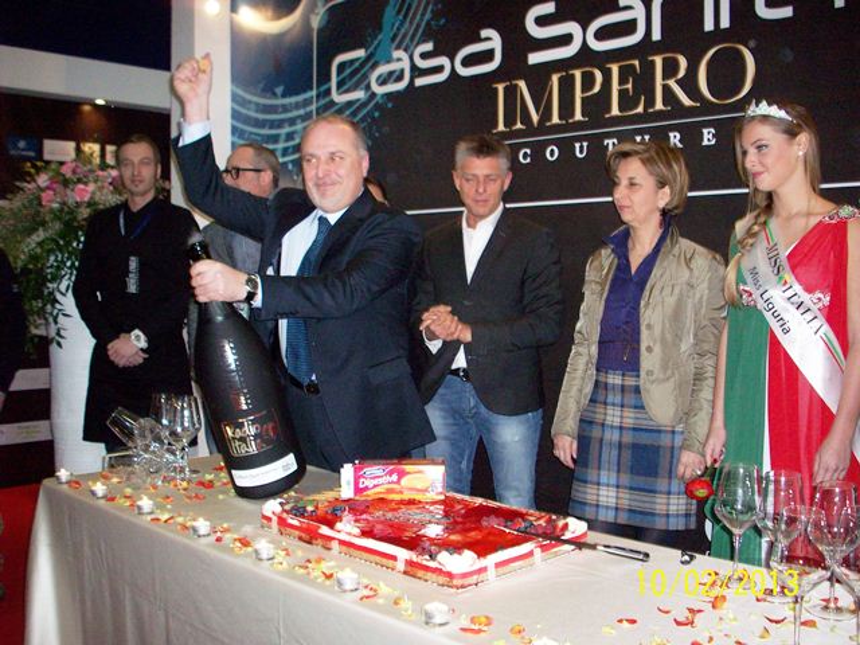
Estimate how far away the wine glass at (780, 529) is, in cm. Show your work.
Endpoints: (786, 472), (769, 601)
True size ≈ 22.4 cm
Apparent size = √((786 − 769)² + (601 − 472)²) = 130 px
Focal length ≈ 920 px
Distance from the camera = focal length × true size / apparent size = 920 × 22.4 / 130 = 158.5 cm
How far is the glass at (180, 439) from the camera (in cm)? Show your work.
Endpoints: (180, 396), (184, 478)
True size ≈ 22.3 cm
Apparent size = √((184 − 180)² + (478 − 396)²) = 82 px
Distance from the camera = focal length × true size / apparent size = 920 × 22.3 / 82 = 250.2 cm
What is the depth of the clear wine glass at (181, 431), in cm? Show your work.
Endpoints: (180, 396), (184, 478)
True size ≈ 22.3 cm
Apparent size = √((184 − 180)² + (478 − 396)²) = 82 px
Distance from the camera = focal length × true size / apparent size = 920 × 22.3 / 82 = 250.2 cm
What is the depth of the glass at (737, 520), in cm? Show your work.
Endpoints: (736, 464), (736, 585)
True size ≈ 21.8 cm
Apparent size = 585 − 464 = 121 px
Distance from the camera = focal length × true size / apparent size = 920 × 21.8 / 121 = 165.8 cm
